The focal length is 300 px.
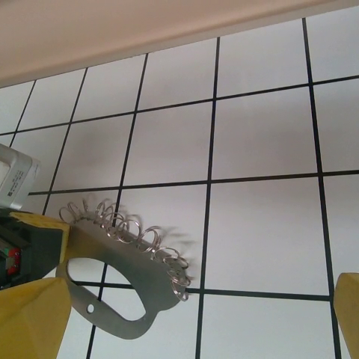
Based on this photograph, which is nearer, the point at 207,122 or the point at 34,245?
the point at 34,245

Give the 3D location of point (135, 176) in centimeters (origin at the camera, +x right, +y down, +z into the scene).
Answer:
(-4.7, -0.3, 32.2)

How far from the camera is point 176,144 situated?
0.32 m

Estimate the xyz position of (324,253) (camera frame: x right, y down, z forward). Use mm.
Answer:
(112, 57, 221)

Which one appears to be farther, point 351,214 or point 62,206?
point 62,206

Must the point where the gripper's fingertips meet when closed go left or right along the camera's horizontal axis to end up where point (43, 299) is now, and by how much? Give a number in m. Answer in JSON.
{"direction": "left", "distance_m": 0.043}

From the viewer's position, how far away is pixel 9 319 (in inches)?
2.67

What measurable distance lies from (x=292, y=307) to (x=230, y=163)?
136mm

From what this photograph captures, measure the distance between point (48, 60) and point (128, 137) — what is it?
249 millimetres

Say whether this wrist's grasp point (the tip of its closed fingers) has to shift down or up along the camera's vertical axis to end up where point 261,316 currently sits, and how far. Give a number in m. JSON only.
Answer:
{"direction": "down", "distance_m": 0.069}

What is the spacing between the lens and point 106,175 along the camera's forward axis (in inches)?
13.33

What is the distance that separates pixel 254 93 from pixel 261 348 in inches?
9.31

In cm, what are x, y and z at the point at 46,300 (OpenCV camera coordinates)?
(-3.6, 3.3, 8.2)

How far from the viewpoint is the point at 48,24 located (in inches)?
17.03

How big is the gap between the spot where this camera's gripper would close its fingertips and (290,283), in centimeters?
15.8

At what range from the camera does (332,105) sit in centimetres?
27.0

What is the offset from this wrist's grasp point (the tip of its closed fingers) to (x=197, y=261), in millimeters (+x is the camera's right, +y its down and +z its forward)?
(9, 36, 164)

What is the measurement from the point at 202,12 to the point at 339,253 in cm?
32.8

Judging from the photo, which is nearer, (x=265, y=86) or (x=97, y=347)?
(x=97, y=347)

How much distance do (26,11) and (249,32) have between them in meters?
0.31

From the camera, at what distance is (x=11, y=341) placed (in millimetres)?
67

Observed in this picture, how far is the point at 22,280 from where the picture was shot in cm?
22.5

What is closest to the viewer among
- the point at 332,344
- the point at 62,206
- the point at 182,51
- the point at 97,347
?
the point at 332,344

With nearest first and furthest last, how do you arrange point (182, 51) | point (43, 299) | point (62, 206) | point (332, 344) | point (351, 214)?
point (43, 299) < point (332, 344) < point (351, 214) < point (62, 206) < point (182, 51)

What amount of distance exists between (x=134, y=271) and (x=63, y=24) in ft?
1.20

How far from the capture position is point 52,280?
0.285 ft

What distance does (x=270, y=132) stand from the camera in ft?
0.93
